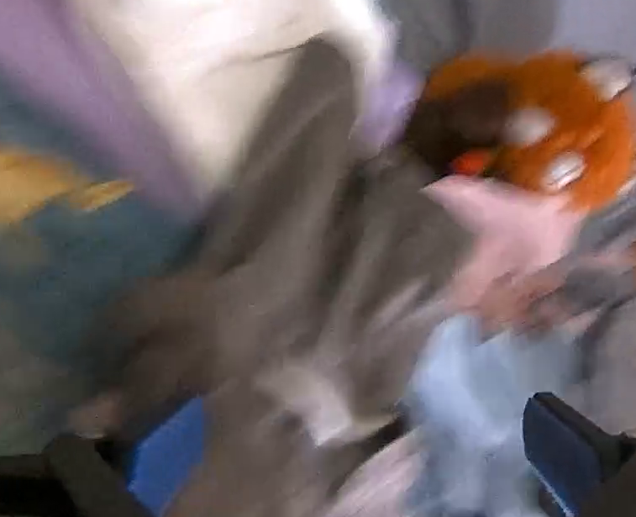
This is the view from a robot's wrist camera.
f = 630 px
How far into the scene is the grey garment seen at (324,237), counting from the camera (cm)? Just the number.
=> 28.7
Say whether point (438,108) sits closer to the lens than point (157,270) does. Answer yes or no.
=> No.
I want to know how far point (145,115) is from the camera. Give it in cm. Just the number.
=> 22.7
